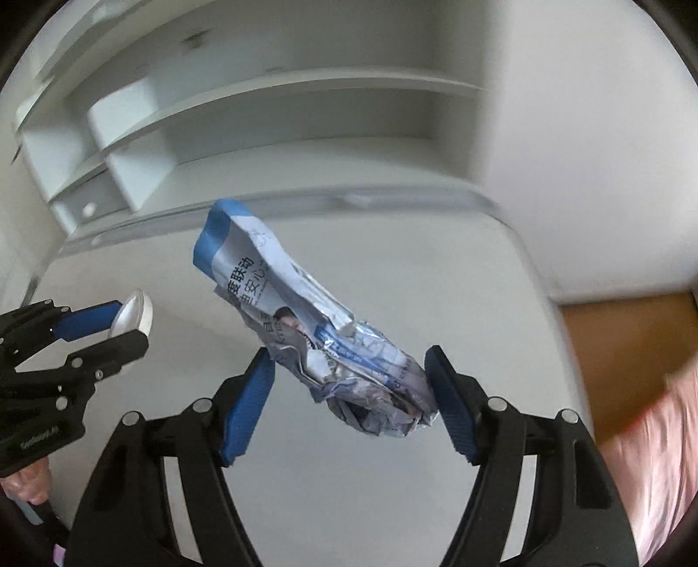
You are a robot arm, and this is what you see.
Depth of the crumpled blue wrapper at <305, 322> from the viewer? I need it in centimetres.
10
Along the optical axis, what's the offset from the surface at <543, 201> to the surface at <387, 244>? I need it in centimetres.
-27
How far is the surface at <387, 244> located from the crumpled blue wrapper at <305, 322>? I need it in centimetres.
15
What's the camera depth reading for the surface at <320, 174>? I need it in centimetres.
31
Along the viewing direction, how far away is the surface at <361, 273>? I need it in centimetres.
21
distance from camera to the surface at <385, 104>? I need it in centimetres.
33
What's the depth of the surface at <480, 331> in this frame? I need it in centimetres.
18
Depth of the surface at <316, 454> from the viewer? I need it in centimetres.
13
